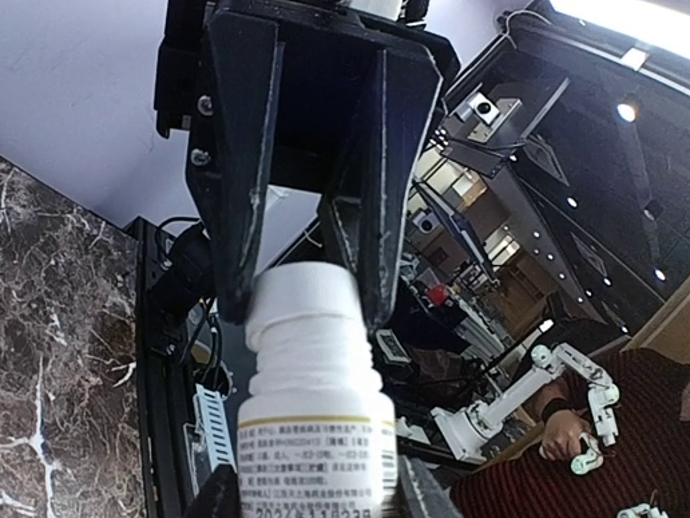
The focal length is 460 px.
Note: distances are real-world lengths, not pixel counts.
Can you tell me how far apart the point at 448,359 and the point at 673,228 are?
104.41 inches

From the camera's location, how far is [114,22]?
54.8 centimetres

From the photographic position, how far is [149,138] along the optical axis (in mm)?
679

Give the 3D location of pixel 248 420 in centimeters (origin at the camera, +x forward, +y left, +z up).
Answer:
(8.5, 1.9, -3.2)

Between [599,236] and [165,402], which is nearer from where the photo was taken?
[165,402]

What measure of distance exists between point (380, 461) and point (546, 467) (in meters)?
1.020

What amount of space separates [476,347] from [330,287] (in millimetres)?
4357

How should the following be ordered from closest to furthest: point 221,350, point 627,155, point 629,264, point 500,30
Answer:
point 221,350 < point 500,30 < point 627,155 < point 629,264

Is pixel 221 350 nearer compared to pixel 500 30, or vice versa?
pixel 221 350

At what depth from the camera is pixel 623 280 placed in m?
4.946

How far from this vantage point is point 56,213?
561 millimetres

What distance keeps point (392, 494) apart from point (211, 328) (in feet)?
1.963

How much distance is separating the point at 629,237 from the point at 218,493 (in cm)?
549.9

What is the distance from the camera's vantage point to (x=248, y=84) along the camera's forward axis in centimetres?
10.8

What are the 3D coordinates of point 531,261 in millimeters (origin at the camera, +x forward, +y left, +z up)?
(5248, -2255, -47)

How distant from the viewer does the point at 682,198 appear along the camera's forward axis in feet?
11.285

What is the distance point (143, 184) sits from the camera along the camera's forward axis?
0.718m

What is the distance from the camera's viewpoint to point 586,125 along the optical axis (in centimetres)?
409.0

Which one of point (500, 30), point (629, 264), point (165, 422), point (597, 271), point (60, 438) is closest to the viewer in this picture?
point (60, 438)

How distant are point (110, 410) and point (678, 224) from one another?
4.804m

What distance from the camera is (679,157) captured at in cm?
320.7

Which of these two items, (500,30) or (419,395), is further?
(419,395)

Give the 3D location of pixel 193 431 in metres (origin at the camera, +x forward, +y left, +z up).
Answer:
(0.482, 0.171, -0.200)
